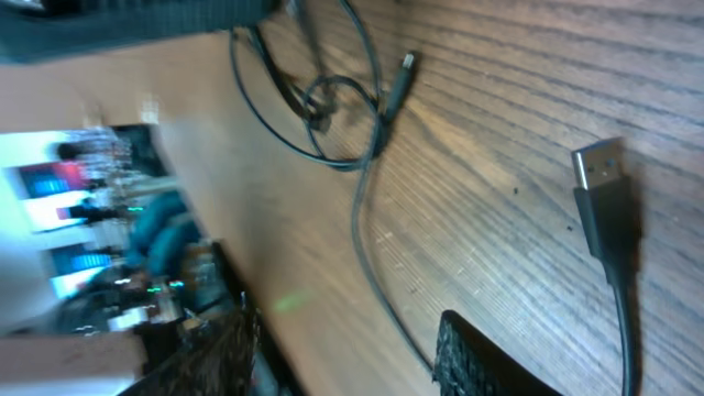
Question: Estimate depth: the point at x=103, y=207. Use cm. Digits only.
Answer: 235.8

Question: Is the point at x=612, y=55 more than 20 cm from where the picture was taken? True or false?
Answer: False

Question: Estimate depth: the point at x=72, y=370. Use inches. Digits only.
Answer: 12.9

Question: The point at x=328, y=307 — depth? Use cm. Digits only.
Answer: 31.5

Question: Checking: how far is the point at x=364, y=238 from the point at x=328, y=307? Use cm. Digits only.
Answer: 10.2

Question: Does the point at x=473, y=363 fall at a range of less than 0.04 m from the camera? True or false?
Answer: False

